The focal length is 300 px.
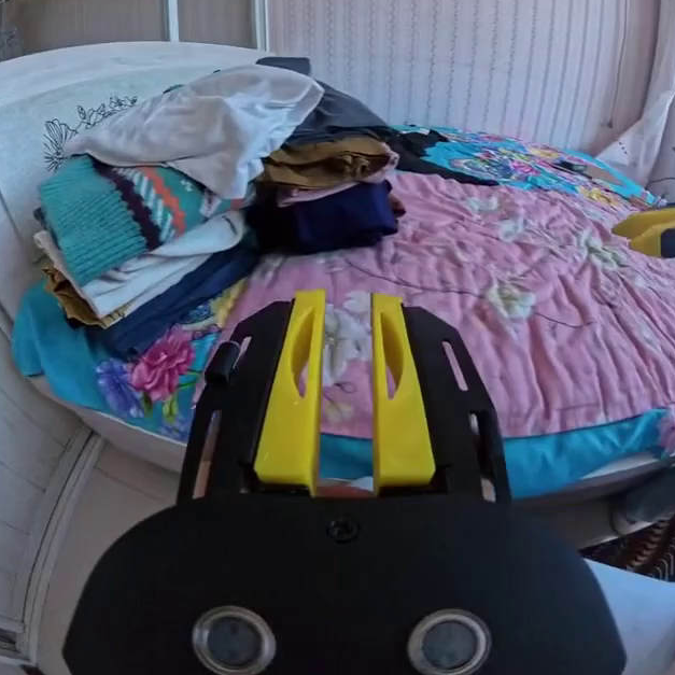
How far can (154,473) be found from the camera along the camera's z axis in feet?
2.649

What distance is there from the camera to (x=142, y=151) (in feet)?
0.988

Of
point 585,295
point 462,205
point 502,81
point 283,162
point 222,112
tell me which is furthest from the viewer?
point 502,81

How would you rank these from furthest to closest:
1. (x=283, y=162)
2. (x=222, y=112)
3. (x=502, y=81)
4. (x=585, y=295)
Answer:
(x=502, y=81) → (x=585, y=295) → (x=283, y=162) → (x=222, y=112)

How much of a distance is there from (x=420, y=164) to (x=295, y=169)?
82.3 cm

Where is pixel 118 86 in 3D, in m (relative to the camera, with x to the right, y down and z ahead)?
(-0.664, -0.689, 0.546)

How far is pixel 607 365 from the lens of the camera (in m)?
0.357

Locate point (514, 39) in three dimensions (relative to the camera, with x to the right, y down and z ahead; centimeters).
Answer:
(115.9, -191.3, 112.4)

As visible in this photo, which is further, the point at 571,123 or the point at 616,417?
the point at 571,123

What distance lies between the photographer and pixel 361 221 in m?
0.499

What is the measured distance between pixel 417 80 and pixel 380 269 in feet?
6.294

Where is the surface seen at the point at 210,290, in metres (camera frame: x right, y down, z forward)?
(-0.214, -0.074, 0.481)

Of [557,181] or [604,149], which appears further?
[604,149]

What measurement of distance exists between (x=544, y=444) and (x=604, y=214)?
3.144 ft

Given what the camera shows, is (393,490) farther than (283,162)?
No

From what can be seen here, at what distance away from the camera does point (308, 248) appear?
520 mm

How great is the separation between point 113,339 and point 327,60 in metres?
2.172

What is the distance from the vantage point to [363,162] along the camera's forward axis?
0.426 m

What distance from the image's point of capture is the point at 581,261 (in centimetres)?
55.3

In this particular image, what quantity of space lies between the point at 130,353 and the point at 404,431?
46.4 cm

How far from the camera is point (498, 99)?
1.477 metres

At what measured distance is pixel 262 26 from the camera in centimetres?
127.1

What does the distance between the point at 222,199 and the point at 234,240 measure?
12.4 centimetres
